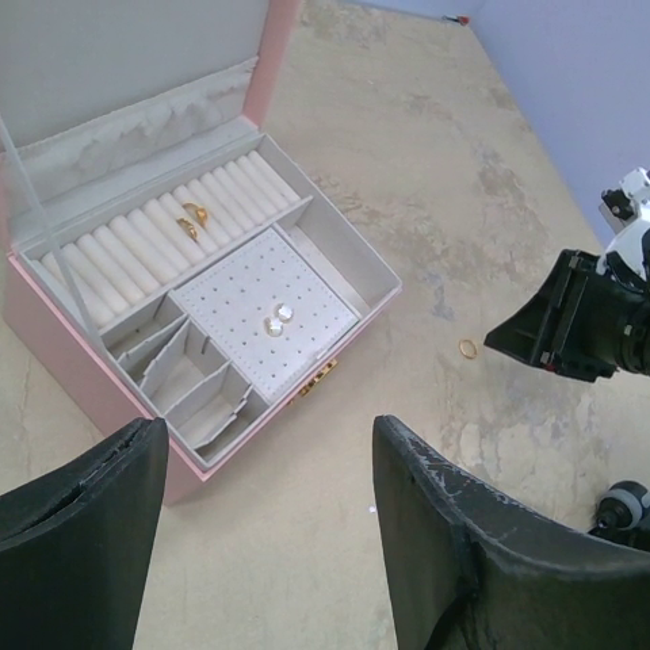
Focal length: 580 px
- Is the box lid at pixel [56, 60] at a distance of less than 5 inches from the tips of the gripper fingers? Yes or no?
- No.
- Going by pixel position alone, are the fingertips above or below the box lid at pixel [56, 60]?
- Below.
